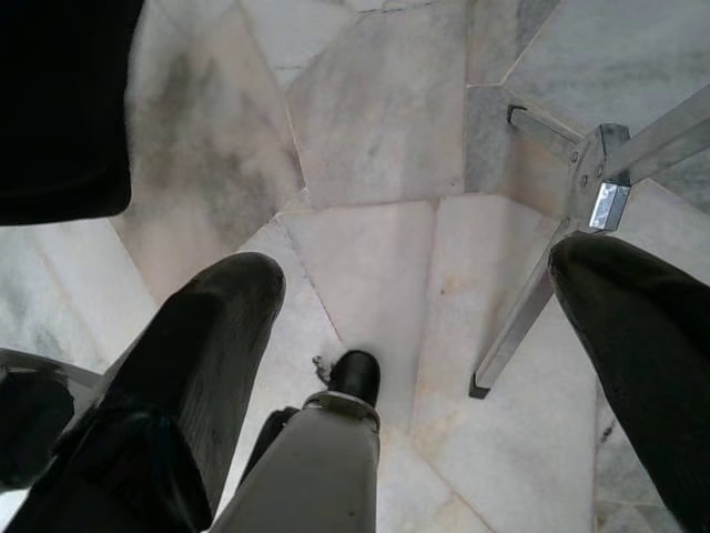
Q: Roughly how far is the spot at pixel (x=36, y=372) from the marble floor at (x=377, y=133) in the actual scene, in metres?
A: The distance is about 0.488 m.
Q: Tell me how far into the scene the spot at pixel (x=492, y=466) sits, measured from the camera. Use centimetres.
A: Close to 61.1 cm.
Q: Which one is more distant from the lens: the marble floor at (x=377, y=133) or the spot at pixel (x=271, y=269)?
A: I'd go with the marble floor at (x=377, y=133).
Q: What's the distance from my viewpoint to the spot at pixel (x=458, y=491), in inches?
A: About 24.2 in.
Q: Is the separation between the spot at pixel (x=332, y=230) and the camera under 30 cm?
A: No
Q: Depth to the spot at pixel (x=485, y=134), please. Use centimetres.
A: Somewhere near 62.7 cm.
